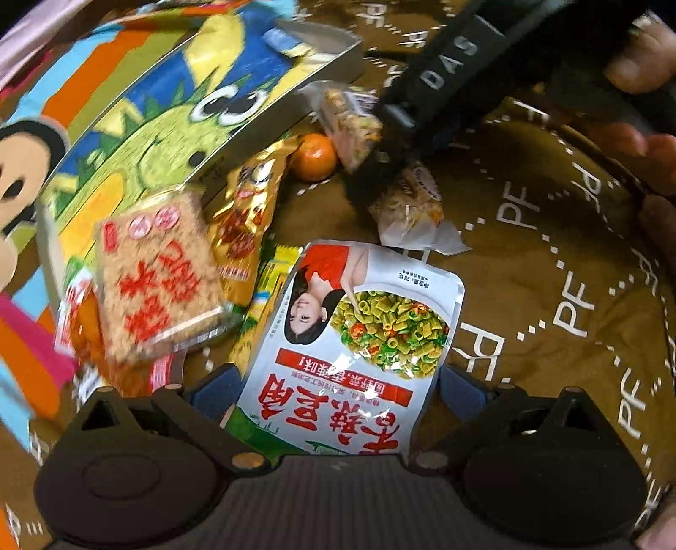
(1) Please estimate how far the gold packet seen at x=245, y=215 lies from the rice-cracker pack seen at x=158, y=275. I need it in inches.
Solution: Close to 2.3 inches.
(2) Please estimate how far the white pouch seen at x=358, y=338 lies from pixel x=340, y=198. I need it in inches.
Solution: Close to 3.4 inches.
(3) Please estimate how far pixel x=389, y=295 lies from the orange seen at x=314, y=158. I need it in inches.
Solution: Close to 3.7 inches.
(4) Please estimate how far pixel x=464, y=298 lies from pixel x=461, y=306. I need it in inches.
Solution: Close to 0.2 inches.
(5) Please estimate how far pixel x=474, y=509 lies from pixel x=543, y=213. I need it in inches.
Solution: Close to 6.3 inches.
